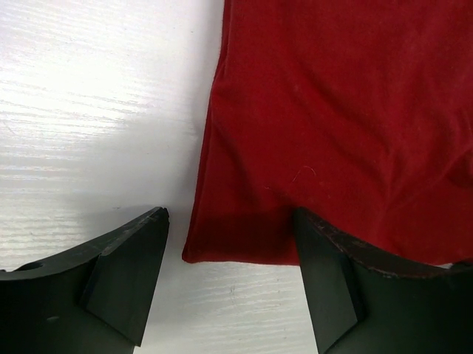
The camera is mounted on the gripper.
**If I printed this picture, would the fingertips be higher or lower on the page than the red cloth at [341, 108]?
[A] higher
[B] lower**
[B]

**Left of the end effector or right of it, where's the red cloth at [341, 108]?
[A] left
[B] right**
[B]

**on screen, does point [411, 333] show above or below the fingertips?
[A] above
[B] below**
[B]

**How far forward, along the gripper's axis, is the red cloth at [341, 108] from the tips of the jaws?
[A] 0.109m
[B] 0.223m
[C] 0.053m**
[C]

